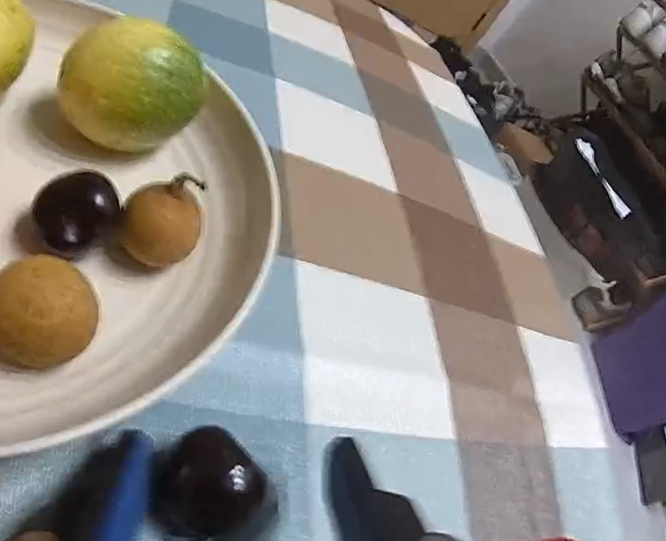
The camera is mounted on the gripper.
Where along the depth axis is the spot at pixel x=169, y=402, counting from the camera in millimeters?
134 mm or so.
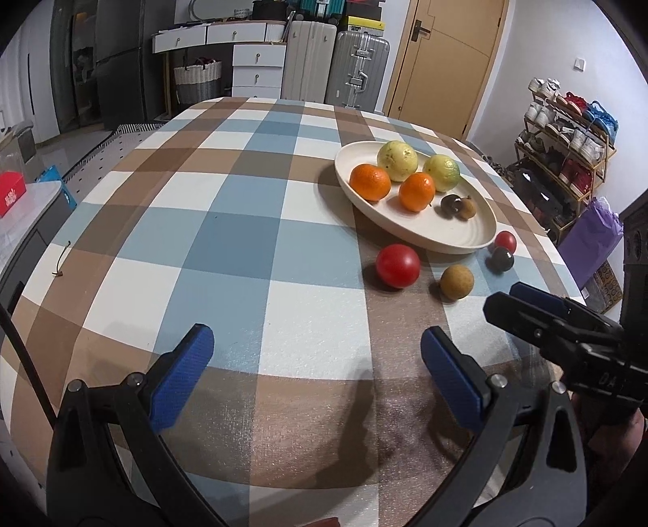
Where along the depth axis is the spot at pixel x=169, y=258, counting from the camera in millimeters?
164 mm or so.
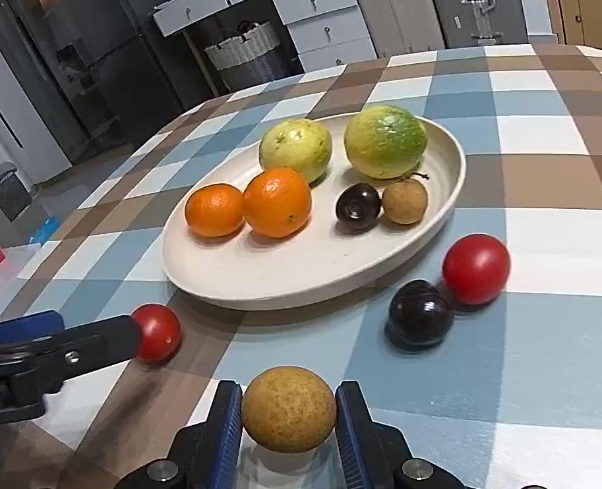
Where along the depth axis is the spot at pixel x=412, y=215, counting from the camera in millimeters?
208 mm or so.
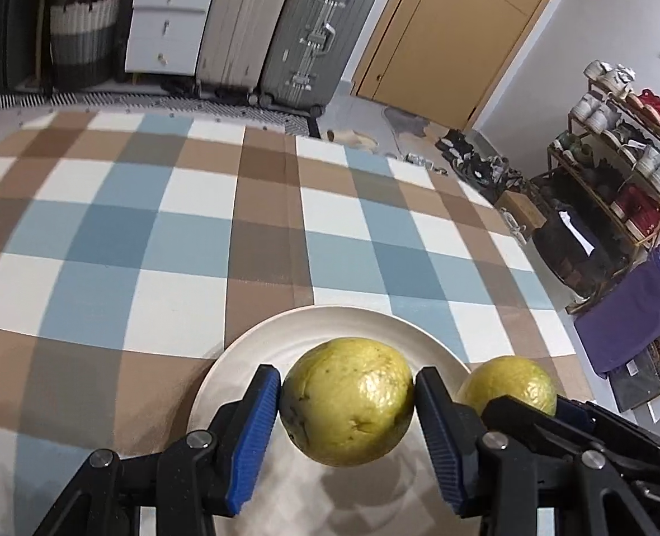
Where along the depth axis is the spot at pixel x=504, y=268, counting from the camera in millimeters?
392 mm or so.
